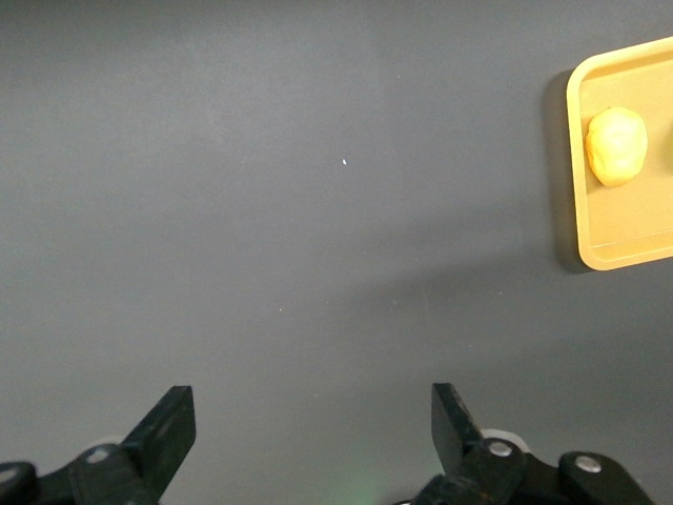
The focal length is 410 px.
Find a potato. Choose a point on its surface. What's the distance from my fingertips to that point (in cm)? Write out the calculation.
Where the fingertips would meet: pixel (314, 411), depth ≈ 16.4 cm
Potato: pixel (617, 145), depth ≈ 46.9 cm
Forward = object depth − fingertip depth = 46.9 − 16.4 = 30.5 cm
Right of the fingertips ≈ 33.3 cm
Down from the fingertips ≈ -19.2 cm
Distance = √(forward² + right² + down²) = √(30.5² + 33.3² + (-19.2)²) = 49.1 cm
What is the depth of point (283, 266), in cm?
55.7
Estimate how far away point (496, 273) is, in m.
0.560
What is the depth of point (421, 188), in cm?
52.9
